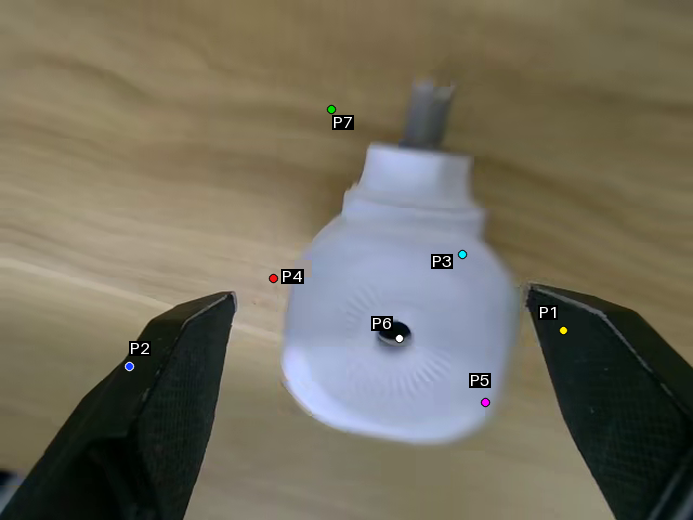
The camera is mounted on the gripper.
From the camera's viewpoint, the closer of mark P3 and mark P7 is mark P3.
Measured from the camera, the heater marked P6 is 4 inches away.
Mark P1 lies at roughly 3 inches from the camera.
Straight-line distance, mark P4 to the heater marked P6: 3 inches.
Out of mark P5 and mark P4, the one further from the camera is mark P4.
